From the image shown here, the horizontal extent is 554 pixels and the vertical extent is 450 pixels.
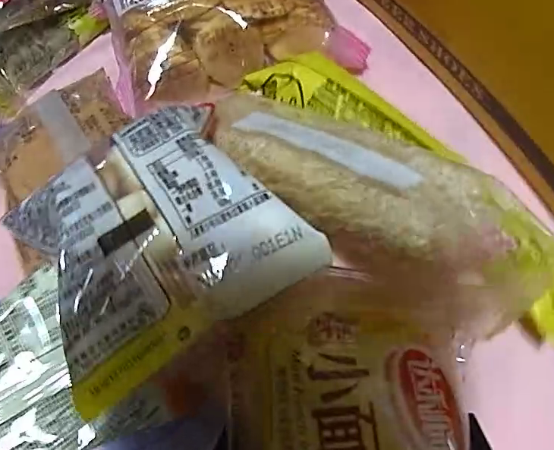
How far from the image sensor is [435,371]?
0.095 m

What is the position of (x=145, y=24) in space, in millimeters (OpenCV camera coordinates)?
(-52, -77, 161)

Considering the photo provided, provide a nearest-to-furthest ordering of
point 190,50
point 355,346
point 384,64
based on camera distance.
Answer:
point 355,346
point 190,50
point 384,64

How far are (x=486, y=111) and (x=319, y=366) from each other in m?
0.122

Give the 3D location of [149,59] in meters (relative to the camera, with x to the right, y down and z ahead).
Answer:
(-0.047, -0.061, 0.159)

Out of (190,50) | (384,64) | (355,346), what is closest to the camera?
(355,346)

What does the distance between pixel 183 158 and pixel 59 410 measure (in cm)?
7.2

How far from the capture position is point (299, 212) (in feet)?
0.353

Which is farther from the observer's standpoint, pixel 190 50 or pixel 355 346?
pixel 190 50

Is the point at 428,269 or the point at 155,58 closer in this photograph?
the point at 428,269

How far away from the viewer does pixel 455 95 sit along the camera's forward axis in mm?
174

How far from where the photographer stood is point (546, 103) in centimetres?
13.1

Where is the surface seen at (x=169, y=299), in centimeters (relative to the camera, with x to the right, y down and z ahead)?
(-2.3, 1.5, 9.7)

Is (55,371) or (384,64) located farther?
(384,64)

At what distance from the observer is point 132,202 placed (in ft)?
0.338

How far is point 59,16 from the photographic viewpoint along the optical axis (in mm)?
191

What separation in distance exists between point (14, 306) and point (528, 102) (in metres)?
0.170

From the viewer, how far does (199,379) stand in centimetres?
12.7

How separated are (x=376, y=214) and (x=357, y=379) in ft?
0.118

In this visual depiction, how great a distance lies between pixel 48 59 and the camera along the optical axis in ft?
0.614

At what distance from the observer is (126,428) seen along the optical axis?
0.122 metres

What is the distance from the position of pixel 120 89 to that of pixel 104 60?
0.035 metres
